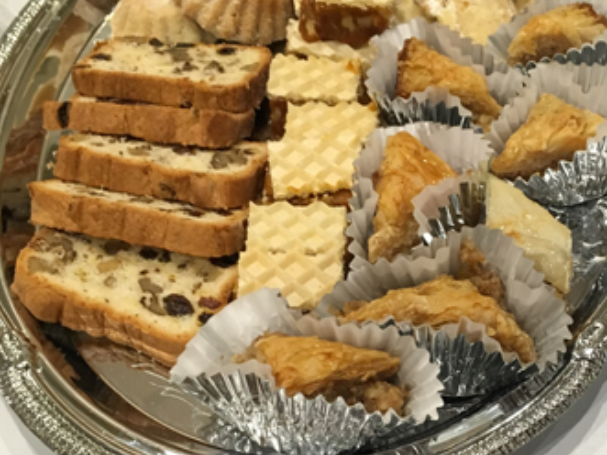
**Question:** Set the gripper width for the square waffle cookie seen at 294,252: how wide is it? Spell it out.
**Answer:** four centimetres

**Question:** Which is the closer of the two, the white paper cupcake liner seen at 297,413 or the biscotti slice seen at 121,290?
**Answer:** the white paper cupcake liner

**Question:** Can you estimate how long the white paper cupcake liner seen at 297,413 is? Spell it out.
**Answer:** nine centimetres

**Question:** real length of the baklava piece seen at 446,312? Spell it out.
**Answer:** six centimetres

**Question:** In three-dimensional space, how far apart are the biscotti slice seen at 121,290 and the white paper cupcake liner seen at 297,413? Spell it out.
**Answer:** ten centimetres

